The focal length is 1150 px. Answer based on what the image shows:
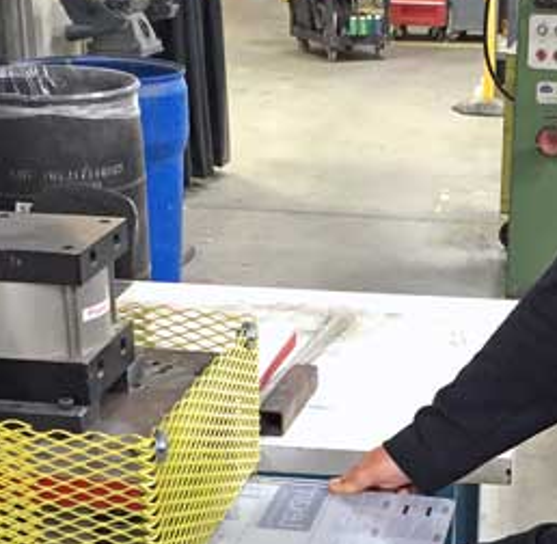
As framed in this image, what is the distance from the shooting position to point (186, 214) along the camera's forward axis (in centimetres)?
446

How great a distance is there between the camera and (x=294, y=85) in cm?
646

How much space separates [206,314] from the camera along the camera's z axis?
1.29 metres

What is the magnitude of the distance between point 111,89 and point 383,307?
1358 millimetres

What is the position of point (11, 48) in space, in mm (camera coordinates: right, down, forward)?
(-813, -690, 3626)

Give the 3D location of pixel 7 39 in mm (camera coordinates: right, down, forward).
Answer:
(-825, -715, 3618)

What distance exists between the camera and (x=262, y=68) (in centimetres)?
688

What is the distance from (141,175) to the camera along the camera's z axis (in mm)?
2761

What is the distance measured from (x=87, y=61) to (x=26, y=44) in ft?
1.71

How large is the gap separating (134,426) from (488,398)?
401 millimetres

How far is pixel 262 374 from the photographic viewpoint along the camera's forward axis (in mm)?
1446

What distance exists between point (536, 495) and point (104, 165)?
47.9 inches

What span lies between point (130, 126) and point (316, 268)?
1.35 meters

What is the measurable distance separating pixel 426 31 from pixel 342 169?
9.80 feet

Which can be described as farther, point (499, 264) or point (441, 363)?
point (499, 264)

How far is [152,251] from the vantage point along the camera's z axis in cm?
315

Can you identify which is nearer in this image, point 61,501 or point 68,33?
point 61,501

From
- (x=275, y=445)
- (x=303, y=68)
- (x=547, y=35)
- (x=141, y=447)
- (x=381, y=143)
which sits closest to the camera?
(x=141, y=447)

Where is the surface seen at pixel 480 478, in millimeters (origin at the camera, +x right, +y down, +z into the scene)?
(223, 227, 1272)

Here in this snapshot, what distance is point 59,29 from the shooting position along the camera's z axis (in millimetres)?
3729

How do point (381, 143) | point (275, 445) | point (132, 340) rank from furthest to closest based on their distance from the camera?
1. point (381, 143)
2. point (275, 445)
3. point (132, 340)

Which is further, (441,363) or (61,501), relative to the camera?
(441,363)

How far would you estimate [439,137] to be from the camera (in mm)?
5426
